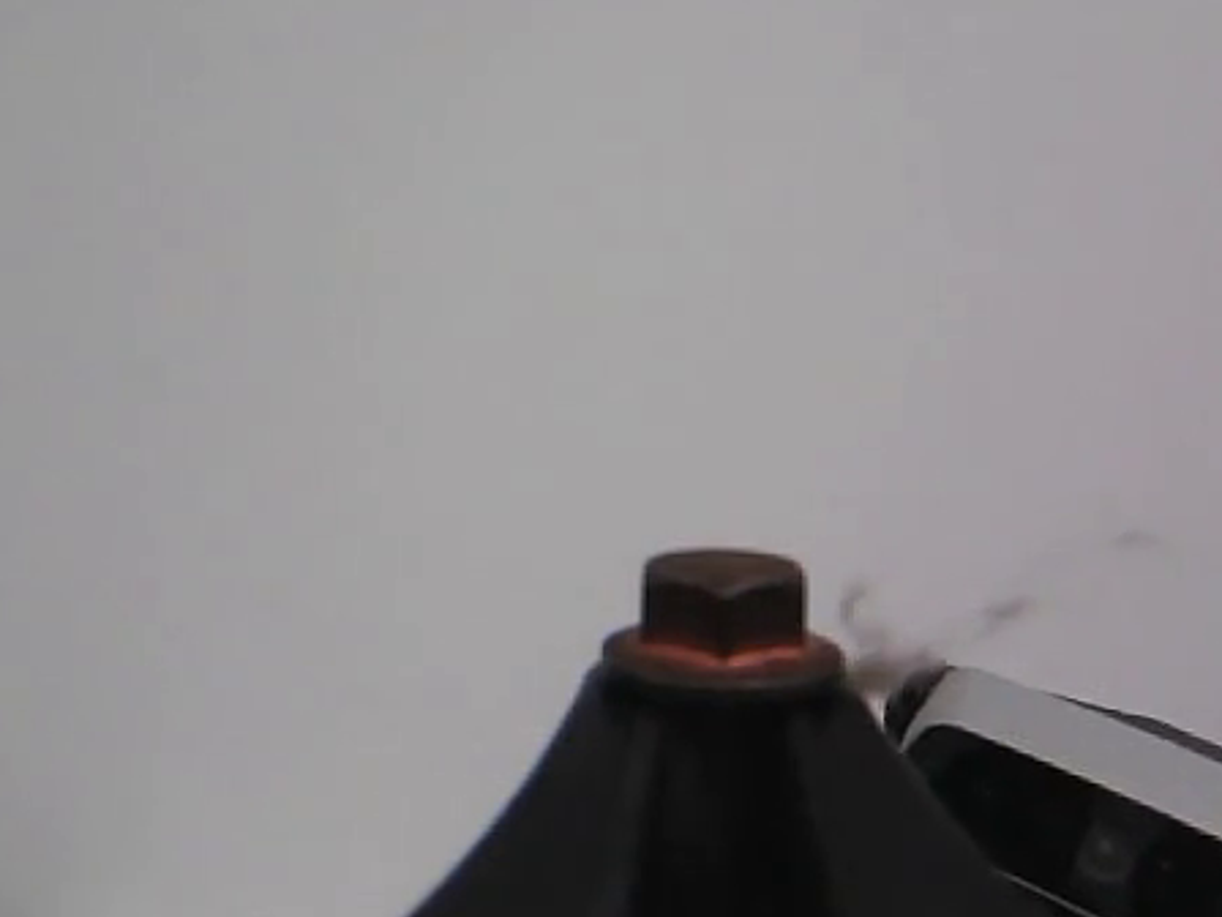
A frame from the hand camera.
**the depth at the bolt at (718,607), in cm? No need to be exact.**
11

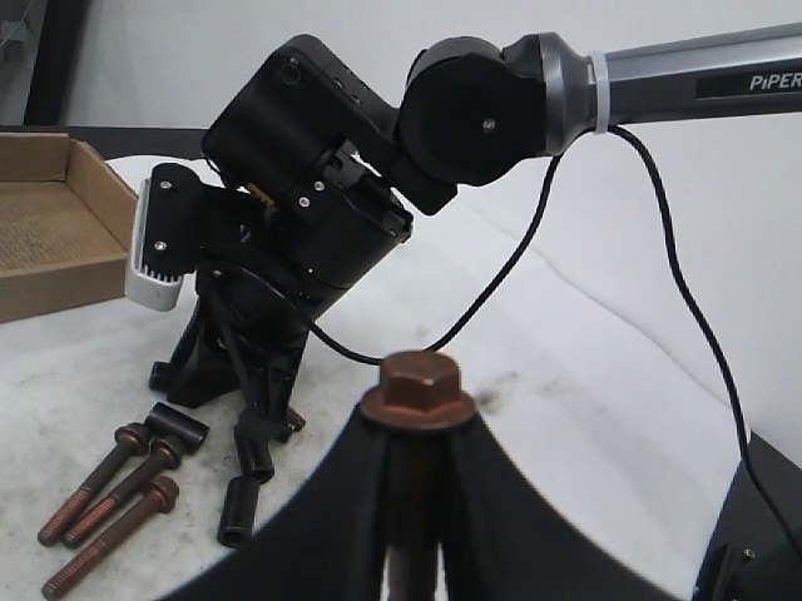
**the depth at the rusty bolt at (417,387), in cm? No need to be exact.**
10

